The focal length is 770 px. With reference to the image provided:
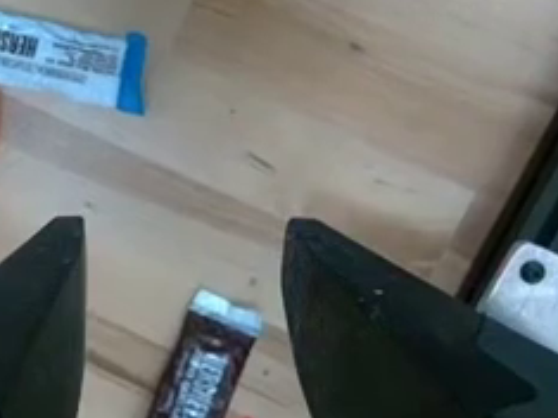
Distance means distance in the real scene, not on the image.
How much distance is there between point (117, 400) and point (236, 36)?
0.17 metres

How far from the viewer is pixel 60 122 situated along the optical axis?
31.0 centimetres

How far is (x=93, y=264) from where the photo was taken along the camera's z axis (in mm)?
327

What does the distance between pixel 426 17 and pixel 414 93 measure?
0.100 ft

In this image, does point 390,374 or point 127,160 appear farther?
point 127,160

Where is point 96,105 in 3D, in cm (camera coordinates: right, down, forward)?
(-7.5, -4.2, 31.0)

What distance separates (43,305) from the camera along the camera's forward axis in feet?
0.25

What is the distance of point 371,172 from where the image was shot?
33.1cm

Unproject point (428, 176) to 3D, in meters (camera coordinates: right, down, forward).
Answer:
(0.059, -0.014, 0.334)

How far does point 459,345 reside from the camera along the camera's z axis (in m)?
0.07

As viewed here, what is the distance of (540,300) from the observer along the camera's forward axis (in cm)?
32.7

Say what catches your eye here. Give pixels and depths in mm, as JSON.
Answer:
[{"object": "blue-and-white bar", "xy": [32, 53], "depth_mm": 287}, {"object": "dark brown bar", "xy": [195, 385], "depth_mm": 337}]

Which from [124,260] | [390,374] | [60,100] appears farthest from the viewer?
[124,260]

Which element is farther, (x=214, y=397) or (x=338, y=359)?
(x=214, y=397)

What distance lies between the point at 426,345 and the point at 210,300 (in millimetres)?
265

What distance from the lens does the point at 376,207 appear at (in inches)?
13.19

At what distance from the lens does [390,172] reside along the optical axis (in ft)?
1.09

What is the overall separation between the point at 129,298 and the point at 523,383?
0.28m
